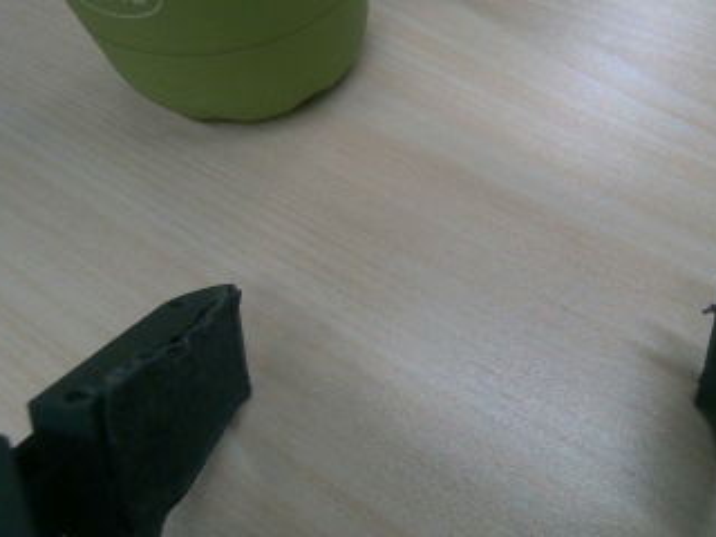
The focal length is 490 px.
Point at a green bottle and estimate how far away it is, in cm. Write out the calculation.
Position in the image: (222, 59)
Edge pixels: (108, 60), (354, 60)
Apparent size = 354 - 108 = 246 px
Actual size ≈ 5.8 cm
Distance = focal length × actual size / apparent size = 490 × 5.8 / 246 = 11.6 cm
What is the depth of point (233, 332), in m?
0.077
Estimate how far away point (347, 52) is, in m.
0.126
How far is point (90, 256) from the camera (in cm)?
11.2
